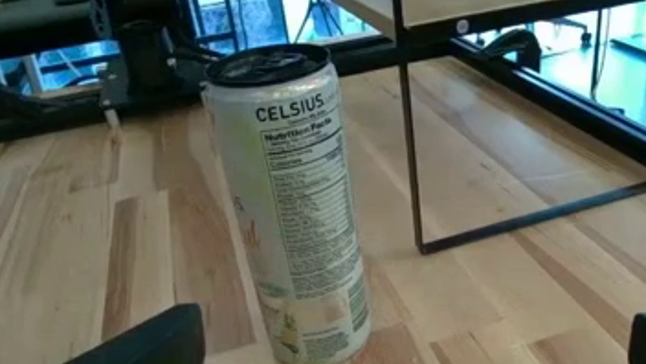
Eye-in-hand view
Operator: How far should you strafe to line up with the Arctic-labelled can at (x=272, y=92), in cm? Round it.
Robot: Left by 5 cm.
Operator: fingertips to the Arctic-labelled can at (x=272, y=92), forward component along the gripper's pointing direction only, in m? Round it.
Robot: 0.14 m.
